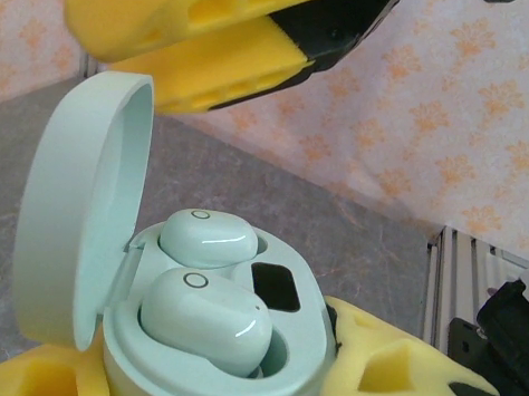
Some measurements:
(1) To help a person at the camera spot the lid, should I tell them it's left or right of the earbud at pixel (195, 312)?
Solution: left
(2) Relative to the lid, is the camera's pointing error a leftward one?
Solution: no
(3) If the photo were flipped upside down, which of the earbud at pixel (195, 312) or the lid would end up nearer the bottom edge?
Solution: the lid
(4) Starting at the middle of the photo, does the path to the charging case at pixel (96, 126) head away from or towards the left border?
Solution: towards
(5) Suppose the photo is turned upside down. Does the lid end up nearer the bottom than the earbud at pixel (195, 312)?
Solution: yes
